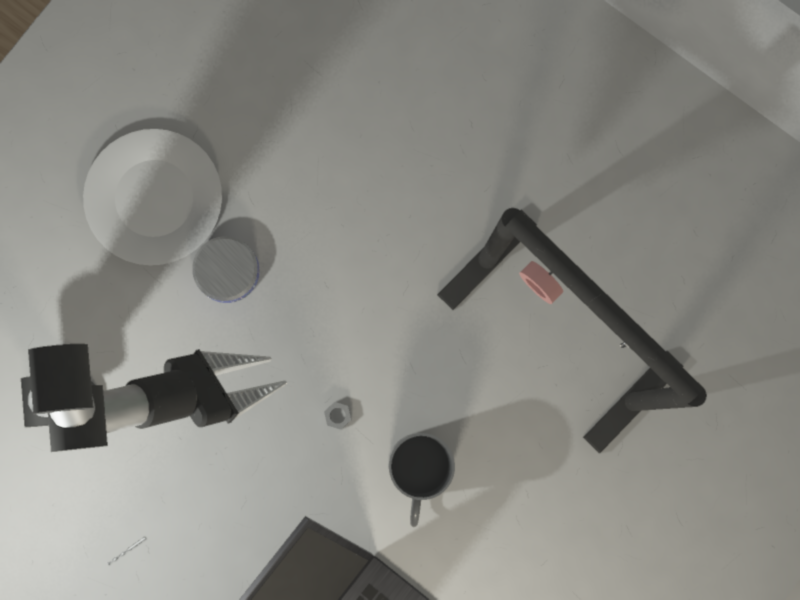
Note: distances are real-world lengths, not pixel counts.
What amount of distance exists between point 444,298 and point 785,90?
507 millimetres

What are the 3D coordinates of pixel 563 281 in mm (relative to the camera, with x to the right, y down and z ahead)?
(173, -20, 1332)

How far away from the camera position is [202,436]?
1644mm

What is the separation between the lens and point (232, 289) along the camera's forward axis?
162.9cm

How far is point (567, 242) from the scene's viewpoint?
167.7 centimetres

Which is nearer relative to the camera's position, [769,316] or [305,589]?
[305,589]

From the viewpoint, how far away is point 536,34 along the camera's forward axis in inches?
67.16

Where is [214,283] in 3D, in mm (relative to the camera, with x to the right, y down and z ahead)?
(-240, -21, 1629)

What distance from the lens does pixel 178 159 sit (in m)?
1.673

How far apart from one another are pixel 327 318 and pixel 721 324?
52.3 centimetres

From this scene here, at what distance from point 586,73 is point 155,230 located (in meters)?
0.616

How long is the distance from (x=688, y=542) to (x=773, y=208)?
18.05 inches

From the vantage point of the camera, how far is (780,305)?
1.673 meters

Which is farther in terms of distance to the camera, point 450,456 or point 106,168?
point 106,168

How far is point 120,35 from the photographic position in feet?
5.567

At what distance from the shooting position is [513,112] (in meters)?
1.694

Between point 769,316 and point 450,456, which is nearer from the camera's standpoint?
point 450,456
